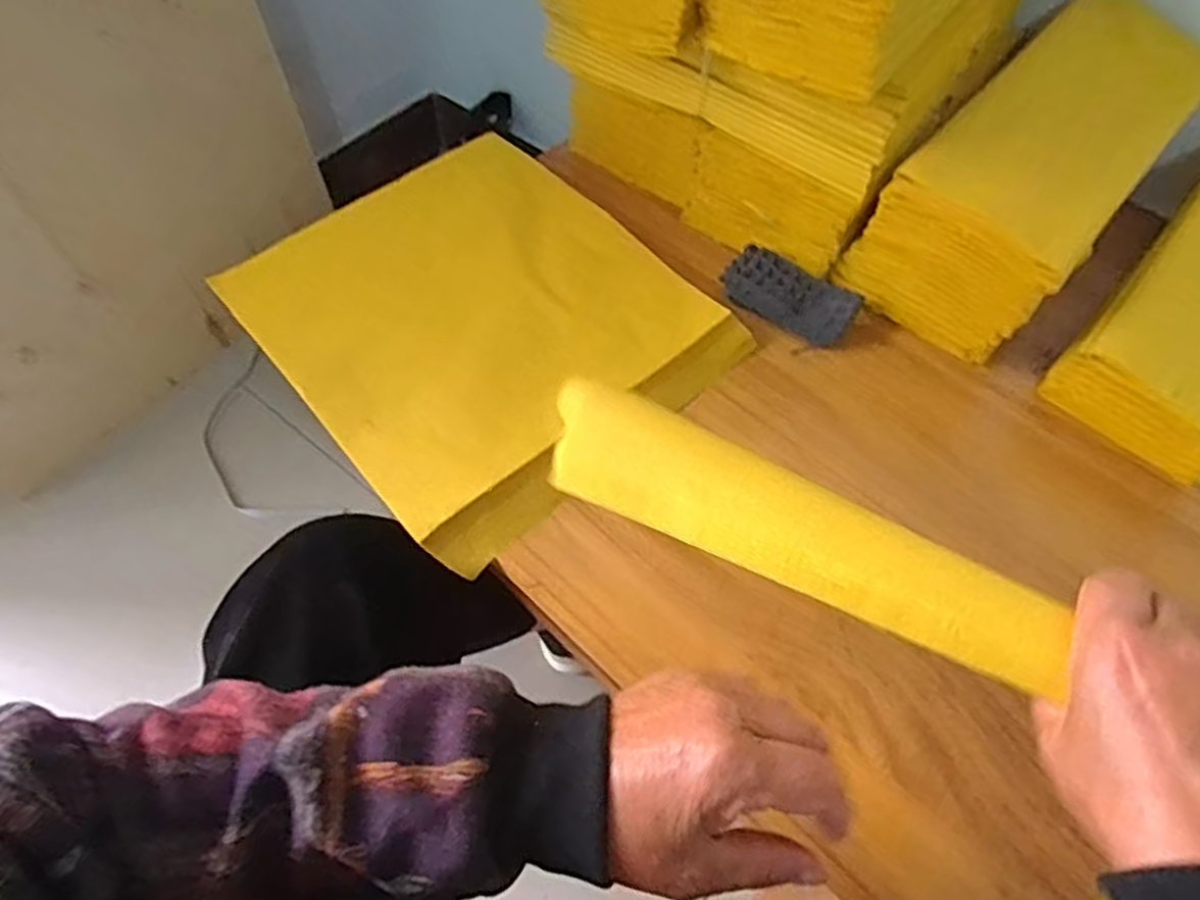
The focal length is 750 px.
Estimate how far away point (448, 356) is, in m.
0.58
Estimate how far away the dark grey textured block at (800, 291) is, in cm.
62.1
